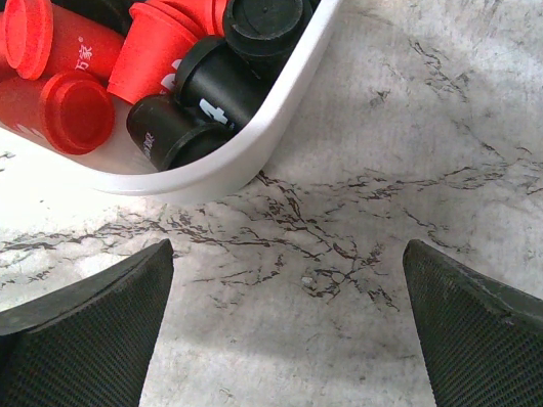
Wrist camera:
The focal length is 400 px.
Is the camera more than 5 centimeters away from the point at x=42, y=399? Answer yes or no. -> Yes
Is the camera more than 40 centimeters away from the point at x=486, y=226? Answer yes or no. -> No
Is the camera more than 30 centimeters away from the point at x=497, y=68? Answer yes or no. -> No
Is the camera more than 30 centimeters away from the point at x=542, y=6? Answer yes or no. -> No
